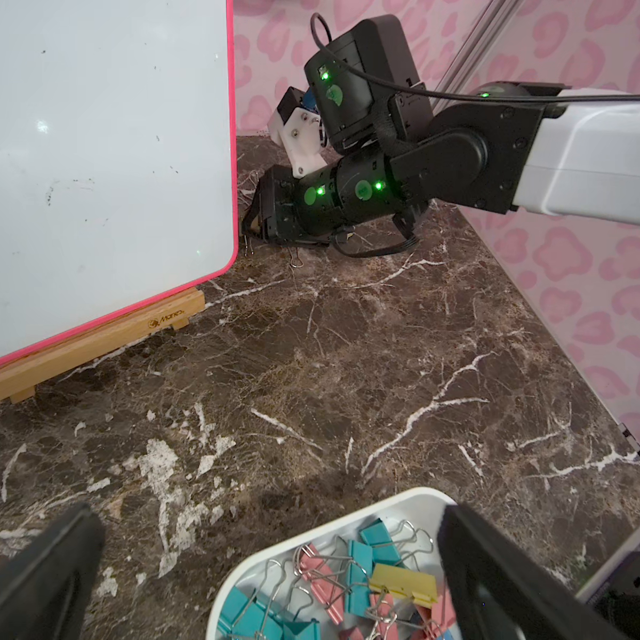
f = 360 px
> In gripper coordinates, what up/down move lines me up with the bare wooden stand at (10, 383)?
Down 7.6 cm
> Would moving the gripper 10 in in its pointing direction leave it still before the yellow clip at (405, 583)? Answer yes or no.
No
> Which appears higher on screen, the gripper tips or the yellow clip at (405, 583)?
The gripper tips
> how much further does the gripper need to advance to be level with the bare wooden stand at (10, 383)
16.1 cm
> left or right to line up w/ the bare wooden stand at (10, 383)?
Left
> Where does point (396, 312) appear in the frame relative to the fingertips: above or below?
Above
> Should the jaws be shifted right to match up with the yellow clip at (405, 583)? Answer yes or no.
Yes
